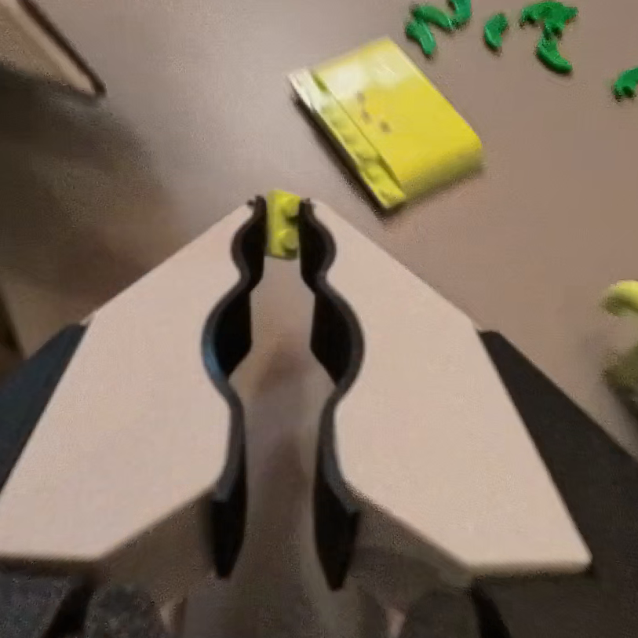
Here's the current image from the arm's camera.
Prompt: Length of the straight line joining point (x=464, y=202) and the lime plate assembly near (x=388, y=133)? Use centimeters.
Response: roughly 3.4 centimeters

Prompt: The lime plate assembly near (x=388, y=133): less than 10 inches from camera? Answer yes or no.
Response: yes

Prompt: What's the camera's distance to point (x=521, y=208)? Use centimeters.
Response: roughly 20.7 centimeters

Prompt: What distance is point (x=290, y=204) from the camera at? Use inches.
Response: roughly 5.6 inches

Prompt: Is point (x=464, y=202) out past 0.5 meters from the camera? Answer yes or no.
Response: no

